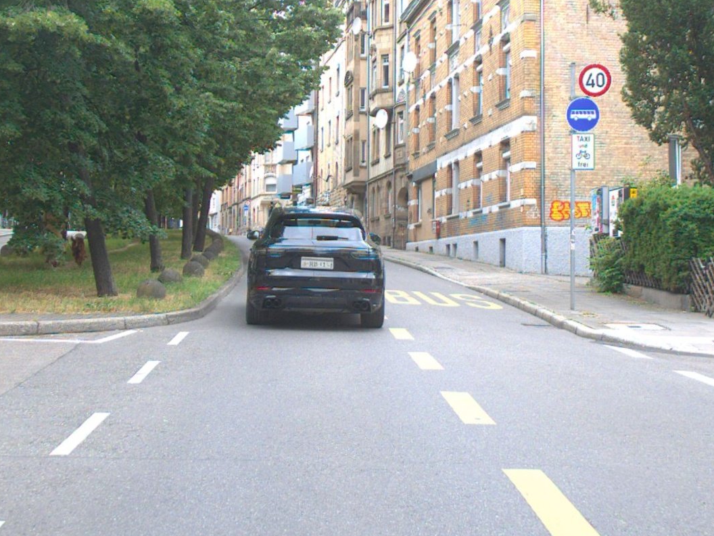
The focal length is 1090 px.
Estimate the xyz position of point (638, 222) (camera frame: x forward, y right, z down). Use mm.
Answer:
(22037, 5647, -863)

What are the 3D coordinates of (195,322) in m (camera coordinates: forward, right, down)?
(15.77, -2.33, 0.74)

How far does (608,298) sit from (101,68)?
10768 mm

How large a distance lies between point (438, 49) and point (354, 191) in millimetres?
22533

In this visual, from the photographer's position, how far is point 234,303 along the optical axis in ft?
64.1

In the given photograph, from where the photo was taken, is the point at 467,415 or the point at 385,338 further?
the point at 385,338

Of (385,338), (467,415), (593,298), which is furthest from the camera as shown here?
(593,298)

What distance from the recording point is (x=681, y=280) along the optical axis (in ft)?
66.0

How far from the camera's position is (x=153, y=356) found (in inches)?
466

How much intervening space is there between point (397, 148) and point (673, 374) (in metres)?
43.5

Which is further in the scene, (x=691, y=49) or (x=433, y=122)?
(x=433, y=122)

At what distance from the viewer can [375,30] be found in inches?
2267

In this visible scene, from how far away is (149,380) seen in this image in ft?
33.3

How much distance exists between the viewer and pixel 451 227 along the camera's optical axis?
43.9m

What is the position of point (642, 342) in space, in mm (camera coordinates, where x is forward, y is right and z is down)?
(15533, 4022, 989)

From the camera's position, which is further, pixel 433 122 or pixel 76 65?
pixel 433 122

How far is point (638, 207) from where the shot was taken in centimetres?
2173

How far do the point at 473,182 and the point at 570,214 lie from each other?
22.8 ft

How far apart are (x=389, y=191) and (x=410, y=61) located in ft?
35.3

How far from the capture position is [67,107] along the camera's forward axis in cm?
1657

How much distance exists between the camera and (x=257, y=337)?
13.9 meters

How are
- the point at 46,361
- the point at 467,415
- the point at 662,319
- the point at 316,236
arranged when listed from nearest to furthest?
the point at 467,415, the point at 46,361, the point at 316,236, the point at 662,319

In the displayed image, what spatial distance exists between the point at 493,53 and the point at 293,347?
2592cm
